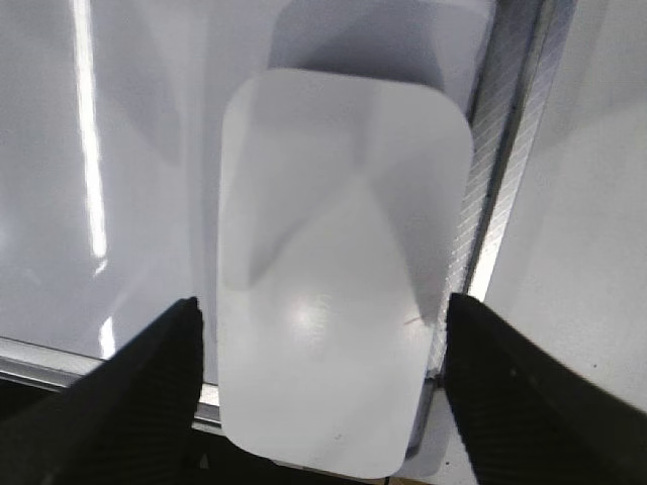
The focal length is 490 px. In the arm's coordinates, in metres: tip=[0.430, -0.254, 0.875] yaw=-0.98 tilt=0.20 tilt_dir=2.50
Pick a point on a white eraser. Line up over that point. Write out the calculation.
White eraser: at (344, 253)
Going straight down, the gripper lands at: (329, 293)
Gap right in the picture ≈ 0.004 m
Gap up in the picture ≈ 0.012 m
Picture right, in the arm's axes = (cos(yaw), sin(yaw)) = (cos(-0.98), sin(-0.98)) = (0.557, -0.830)
Picture up, in the arm's axes = (-sin(yaw), cos(yaw)) = (0.830, 0.557)
Move = gap right × picture right + gap up × picture up = 0.004 × (0.557, -0.830) + 0.012 × (0.830, 0.557) = (0.012, 0.003) m
Target = tip + move = (0.430, -0.254) + (0.012, 0.003) = (0.442, -0.251) m
Length of the move = √(0.012² + 0.003²) = 0.012 m
Lined up to begin with (within 0.02 m)? 0.012 < 0.02, so yes
